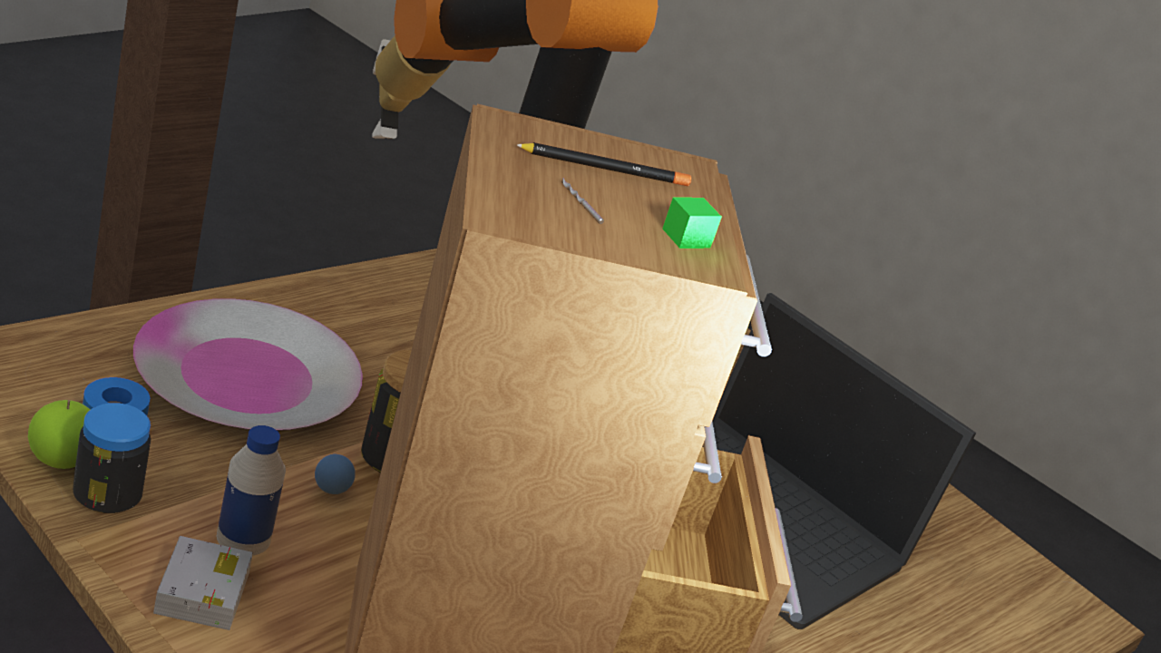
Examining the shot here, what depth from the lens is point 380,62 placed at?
188.5 cm

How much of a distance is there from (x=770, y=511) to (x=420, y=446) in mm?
352

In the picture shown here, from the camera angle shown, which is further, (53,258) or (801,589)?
(53,258)

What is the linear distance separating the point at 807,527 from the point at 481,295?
2.612 ft

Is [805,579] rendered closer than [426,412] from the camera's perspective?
No

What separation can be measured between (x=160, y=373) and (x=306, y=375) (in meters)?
0.171

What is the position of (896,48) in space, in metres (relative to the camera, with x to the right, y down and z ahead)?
(0.789, -0.694, 3.900)

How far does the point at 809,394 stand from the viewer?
1874mm

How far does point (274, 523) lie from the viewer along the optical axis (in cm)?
156.3

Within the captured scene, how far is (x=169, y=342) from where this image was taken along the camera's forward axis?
180.7 centimetres

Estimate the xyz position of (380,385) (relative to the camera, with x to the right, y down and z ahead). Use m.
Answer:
(-0.215, 0.064, 1.680)

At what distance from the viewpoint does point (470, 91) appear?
4888 mm

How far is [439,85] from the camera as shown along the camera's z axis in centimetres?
497.0

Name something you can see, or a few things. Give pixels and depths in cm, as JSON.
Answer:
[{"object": "ball", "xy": [335, 473], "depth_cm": 164.5}, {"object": "bottle", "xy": [252, 492], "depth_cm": 151.3}]

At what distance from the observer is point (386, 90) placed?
6.224 ft

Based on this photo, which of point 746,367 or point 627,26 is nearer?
point 627,26

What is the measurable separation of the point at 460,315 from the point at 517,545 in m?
0.225

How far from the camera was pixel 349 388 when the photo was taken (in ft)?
5.937
